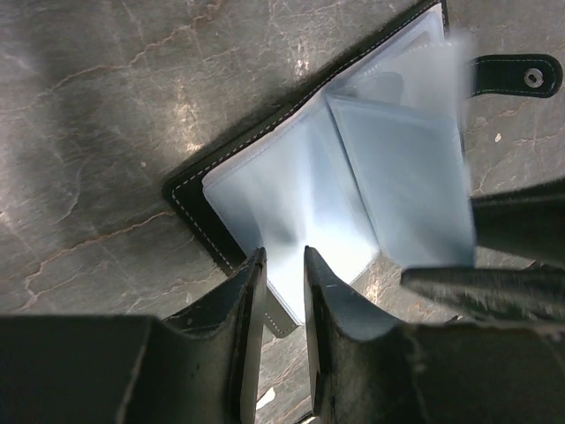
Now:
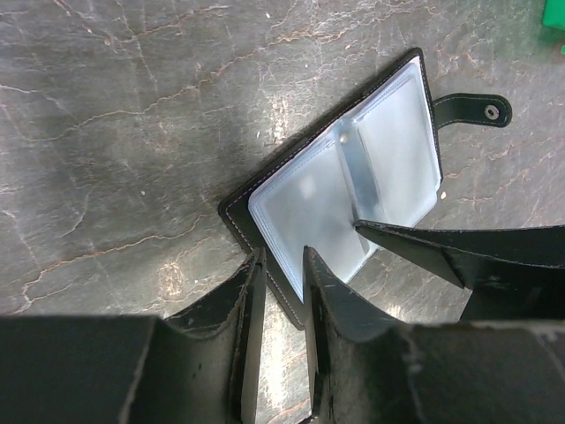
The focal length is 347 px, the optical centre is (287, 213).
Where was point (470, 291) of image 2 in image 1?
hidden
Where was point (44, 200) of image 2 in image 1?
[28, 182]
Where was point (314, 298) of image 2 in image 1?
on the gripper
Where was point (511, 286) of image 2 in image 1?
out of view
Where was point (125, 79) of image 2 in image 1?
[100, 23]
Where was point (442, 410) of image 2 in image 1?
on the gripper
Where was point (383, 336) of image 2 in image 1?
on the gripper
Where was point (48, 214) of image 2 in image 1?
[36, 198]
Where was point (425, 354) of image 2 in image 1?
on the gripper
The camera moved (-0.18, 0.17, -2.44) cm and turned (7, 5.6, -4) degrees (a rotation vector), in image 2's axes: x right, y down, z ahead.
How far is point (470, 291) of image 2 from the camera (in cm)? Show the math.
Same point in image 1: hidden, so can't triangulate
Depth ~ 36.5 cm
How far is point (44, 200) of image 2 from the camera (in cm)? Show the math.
Same point in image 1: (28, 182)
Lens distortion: small
Corrected for the turn = (28, 182) rotated by (-7, -5.6, 4) degrees = (-25, 203)
Shift in x = -25 - 44 = -69 px
Pixels from centre = -25 - 287 = -312 px
Depth = (focal length * move right - pixels from centre * move ahead) / shift = (347 * (-0.18) - (-312) * (-2.44)) / (-69) = (-62.46 - 761.28) / (-69) = -823.74 / (-69) = 11.9 cm
